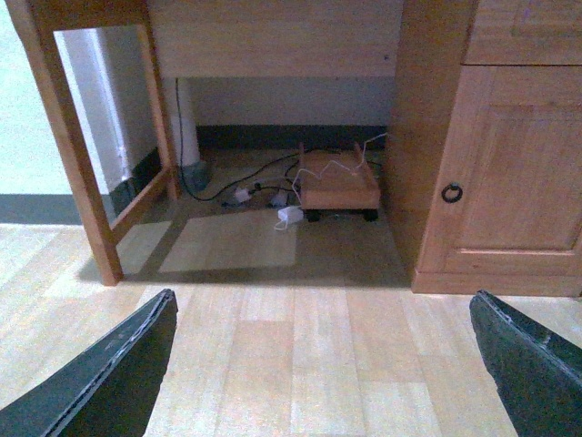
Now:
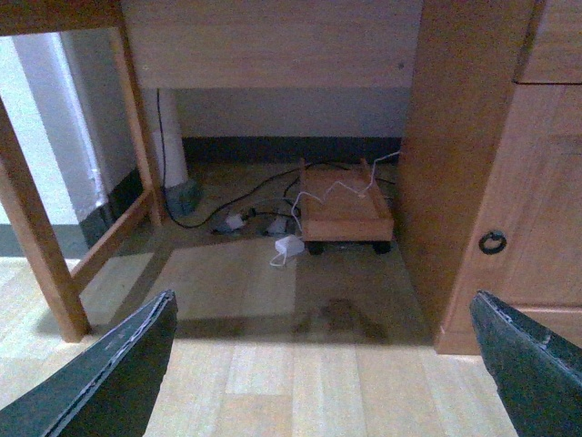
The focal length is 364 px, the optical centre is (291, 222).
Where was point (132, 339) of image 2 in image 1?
on the gripper
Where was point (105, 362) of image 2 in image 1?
on the gripper
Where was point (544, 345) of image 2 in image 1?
on the gripper
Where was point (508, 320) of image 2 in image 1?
on the gripper
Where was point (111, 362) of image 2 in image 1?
on the gripper
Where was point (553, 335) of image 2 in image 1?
on the gripper
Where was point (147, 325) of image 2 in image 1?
on the gripper
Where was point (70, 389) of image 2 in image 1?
on the gripper
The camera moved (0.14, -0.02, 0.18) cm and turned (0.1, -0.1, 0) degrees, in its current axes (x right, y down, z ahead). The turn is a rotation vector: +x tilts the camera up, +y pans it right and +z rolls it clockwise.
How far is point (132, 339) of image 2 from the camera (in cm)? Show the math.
In image 1: it moves with the camera, so can't triangulate
Depth ≈ 7.8 cm
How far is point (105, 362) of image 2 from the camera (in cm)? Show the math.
In image 1: it moves with the camera, so can't triangulate
Depth ≈ 7.1 cm
